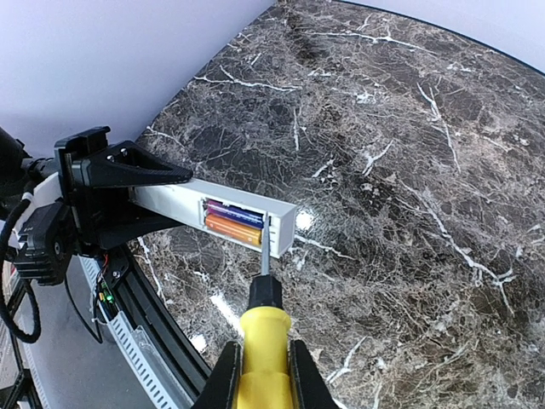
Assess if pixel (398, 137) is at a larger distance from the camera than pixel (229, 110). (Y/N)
N.
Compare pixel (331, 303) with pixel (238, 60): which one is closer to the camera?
pixel (331, 303)
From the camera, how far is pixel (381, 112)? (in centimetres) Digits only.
40.7
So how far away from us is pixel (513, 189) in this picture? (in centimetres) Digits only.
28.7
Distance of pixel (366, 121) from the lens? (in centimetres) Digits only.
41.1
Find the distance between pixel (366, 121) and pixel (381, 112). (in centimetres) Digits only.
2.8
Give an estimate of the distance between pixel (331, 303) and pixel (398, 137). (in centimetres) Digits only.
24.7
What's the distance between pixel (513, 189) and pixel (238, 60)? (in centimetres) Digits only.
57.4
